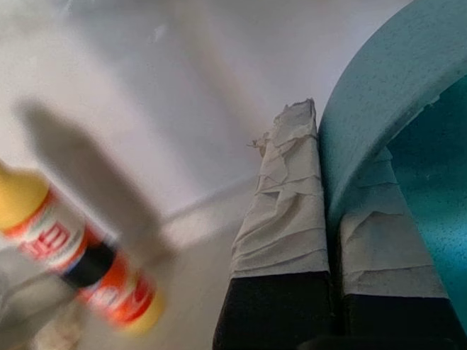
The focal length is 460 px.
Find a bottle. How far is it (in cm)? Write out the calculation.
Position in the image: (27, 212)
Opposite edges: (43, 263), (80, 217)
Size in pixels = √((80 − 43)² + (263 − 217)²) = 59 px
Physical size ≈ 4.6 cm
Depth = focal length × physical size ÷ size in pixels = 460 × 4.6 ÷ 59 = 35.9 cm
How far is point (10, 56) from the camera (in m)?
0.38
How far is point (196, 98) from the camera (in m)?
0.44
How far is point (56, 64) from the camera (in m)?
0.39
